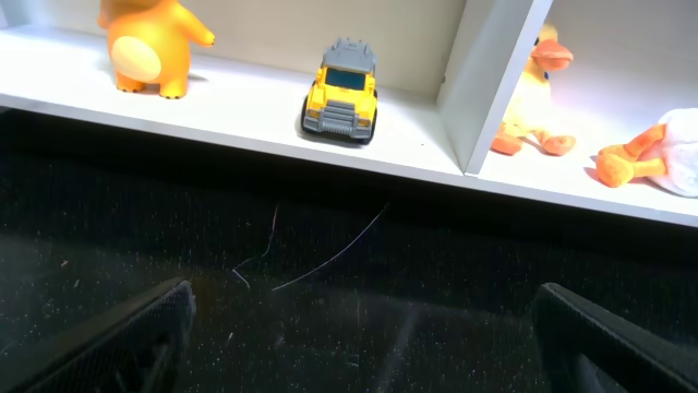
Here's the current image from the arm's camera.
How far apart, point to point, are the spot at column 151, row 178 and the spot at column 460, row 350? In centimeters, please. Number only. 34.5
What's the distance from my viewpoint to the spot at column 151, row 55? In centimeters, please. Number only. 30.1
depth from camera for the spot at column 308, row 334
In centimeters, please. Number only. 25.6
